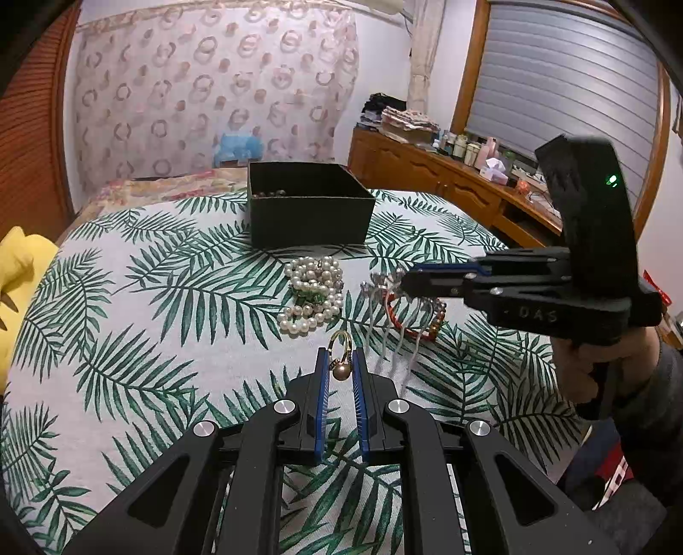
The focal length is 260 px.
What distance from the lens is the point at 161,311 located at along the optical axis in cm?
17.6

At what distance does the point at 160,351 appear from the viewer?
151mm

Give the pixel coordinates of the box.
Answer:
(307, 208)

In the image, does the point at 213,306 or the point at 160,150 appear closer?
the point at 213,306

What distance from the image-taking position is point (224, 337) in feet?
0.57

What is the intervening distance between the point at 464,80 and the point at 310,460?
7.422 feet

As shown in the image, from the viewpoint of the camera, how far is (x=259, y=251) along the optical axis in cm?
25.6

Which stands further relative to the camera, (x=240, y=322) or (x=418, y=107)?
(x=418, y=107)

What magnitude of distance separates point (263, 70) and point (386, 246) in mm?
2055

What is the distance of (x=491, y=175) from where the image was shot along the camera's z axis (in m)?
1.15

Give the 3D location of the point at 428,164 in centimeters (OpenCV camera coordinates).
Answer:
(54.3, -78.8, 144.3)

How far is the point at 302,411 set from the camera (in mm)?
80

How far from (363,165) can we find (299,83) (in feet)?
2.93

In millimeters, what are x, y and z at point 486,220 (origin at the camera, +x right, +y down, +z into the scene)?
(751, -367, 1179)

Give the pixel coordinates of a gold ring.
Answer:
(340,357)

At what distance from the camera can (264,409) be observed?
0.249ft

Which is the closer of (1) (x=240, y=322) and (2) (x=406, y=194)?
(1) (x=240, y=322)

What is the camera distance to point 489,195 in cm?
113.0

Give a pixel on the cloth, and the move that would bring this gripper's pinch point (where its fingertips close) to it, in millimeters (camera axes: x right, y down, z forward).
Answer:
(149, 298), offset (-164, -28, 51)

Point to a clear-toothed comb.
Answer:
(390, 281)

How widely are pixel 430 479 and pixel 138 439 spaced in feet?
0.52
